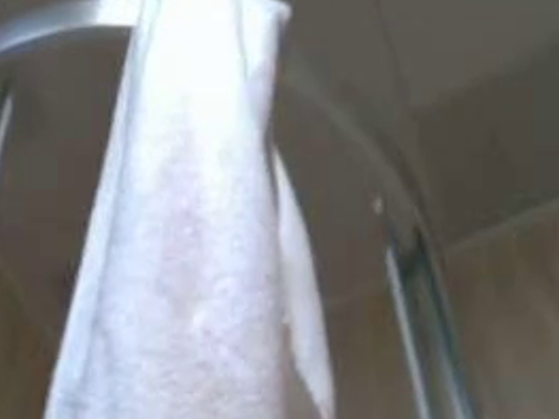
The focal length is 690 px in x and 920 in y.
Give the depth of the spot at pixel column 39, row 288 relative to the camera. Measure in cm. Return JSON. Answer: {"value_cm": 152.4}
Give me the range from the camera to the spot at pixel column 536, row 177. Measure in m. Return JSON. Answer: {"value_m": 1.546}
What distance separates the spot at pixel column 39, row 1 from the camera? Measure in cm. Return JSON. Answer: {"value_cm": 122.8}
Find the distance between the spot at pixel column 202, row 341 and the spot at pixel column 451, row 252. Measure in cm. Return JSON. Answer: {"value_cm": 124.9}
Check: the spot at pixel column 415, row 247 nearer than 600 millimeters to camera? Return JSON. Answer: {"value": false}
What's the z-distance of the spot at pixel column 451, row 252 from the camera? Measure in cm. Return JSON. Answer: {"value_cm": 161.2}
